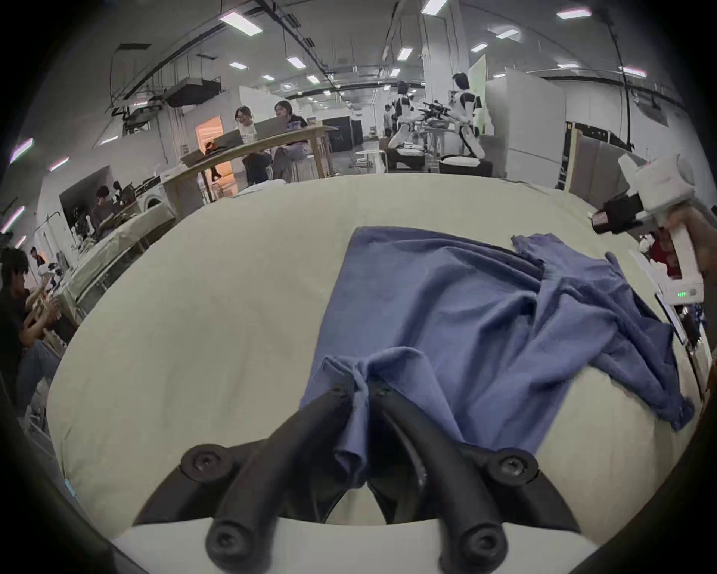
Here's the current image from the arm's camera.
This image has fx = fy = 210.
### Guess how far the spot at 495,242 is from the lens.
31.9 cm

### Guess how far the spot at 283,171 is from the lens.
208.9 cm

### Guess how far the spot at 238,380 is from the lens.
17.2 cm

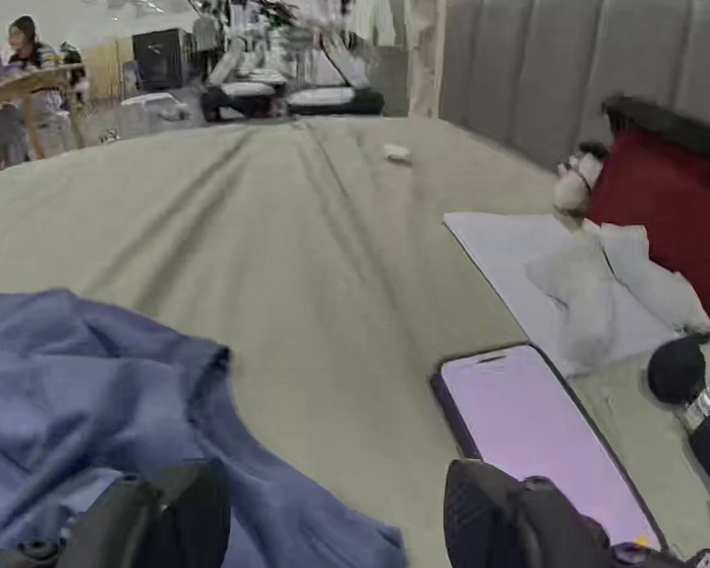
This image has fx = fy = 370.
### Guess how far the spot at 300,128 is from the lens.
72.0 cm

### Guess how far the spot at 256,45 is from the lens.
291.4 cm

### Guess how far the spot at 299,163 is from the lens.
51.7 cm

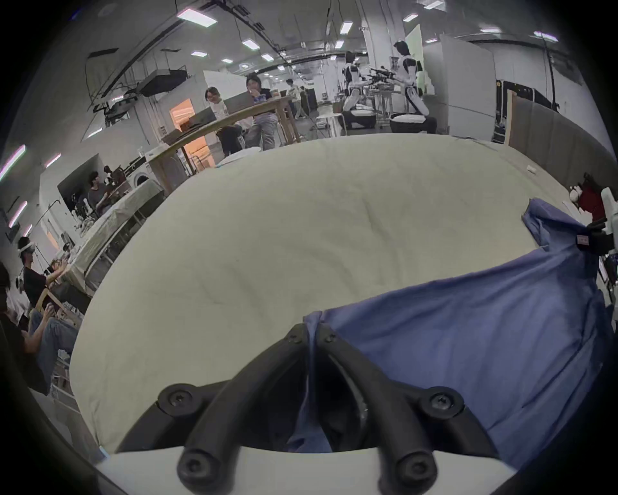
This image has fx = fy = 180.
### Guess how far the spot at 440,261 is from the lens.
20.4 cm

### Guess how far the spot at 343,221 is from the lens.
30.0 cm

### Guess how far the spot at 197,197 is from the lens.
58.1 cm

